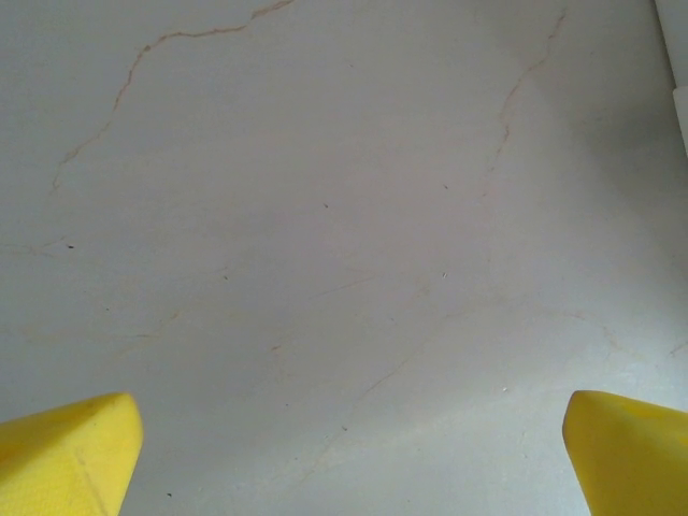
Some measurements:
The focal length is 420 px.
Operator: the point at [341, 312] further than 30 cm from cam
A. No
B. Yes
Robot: A
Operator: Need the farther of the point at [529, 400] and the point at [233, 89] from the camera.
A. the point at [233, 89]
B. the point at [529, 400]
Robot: B
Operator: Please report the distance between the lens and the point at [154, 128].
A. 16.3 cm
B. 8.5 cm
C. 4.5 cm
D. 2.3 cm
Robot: A
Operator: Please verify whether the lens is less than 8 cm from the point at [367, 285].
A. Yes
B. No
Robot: B
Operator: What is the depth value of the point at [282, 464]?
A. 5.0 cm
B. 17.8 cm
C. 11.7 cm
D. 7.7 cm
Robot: B
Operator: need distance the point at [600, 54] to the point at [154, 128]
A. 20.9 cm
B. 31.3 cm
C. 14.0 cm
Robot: A
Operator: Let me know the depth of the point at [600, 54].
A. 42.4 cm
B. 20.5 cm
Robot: B
